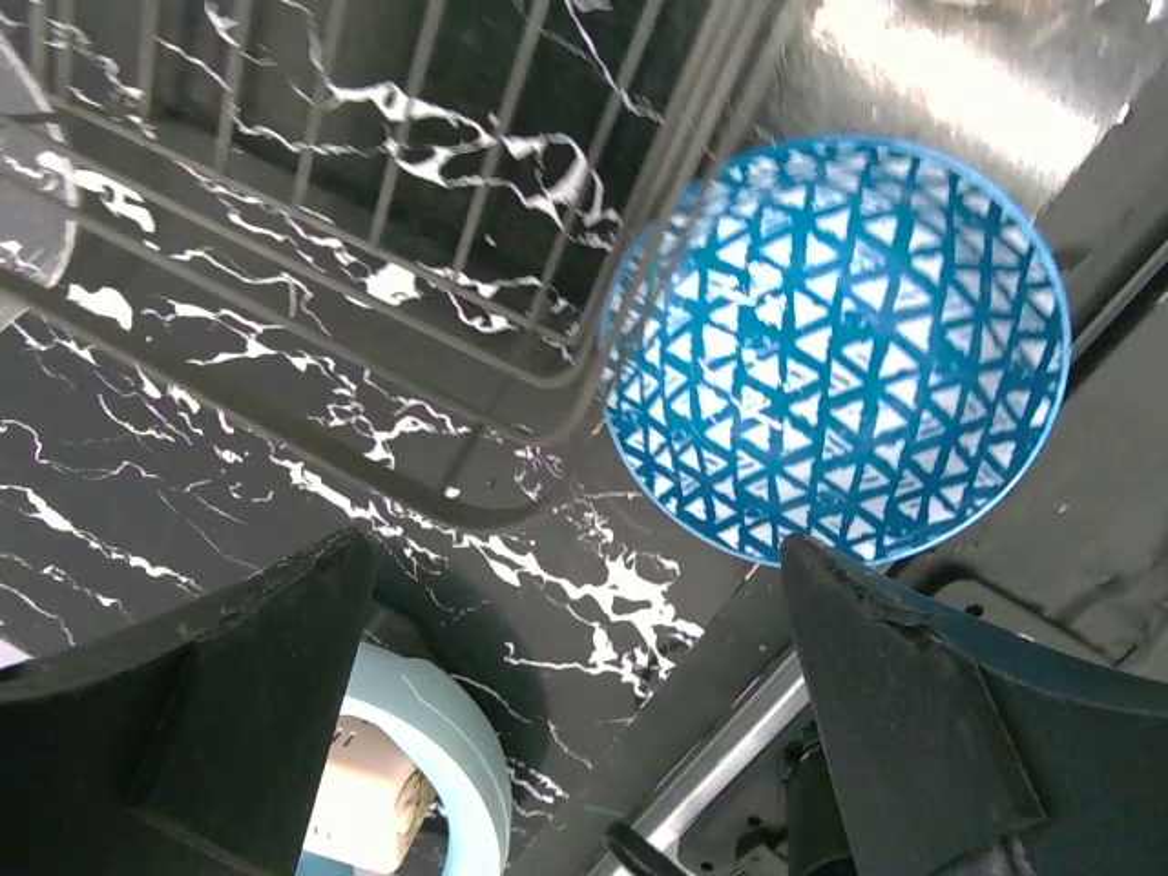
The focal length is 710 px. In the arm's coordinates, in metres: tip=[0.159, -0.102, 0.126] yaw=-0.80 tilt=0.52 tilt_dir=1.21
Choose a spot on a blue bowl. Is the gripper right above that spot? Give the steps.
Blue bowl: pixel (752, 378)
Going straight down, the gripper lands at: (649, 392)
Error right in the image ≈ 0.032 m
Error up in the image ≈ 0.006 m
Image right, in the arm's axes = (cos(yaw), sin(yaw)) = (cos(-0.80), sin(-0.80)) = (0.697, -0.717)
Image up, in the arm's axes = (-sin(yaw), cos(yaw)) = (0.717, 0.697)
Move = error right * image right + error up * image up = 0.032 * (0.697, -0.717) + 0.006 * (0.717, 0.697) = (0.027, -0.019) m
Target = tip + move = (0.159, -0.102) + (0.027, -0.019) = (0.186, -0.121) m
Distance to move = sqrt(0.027^2 + (-0.019)^2) = 0.033 m
Lined up (within 0.02 m)? 0.033 >= 0.02, so no
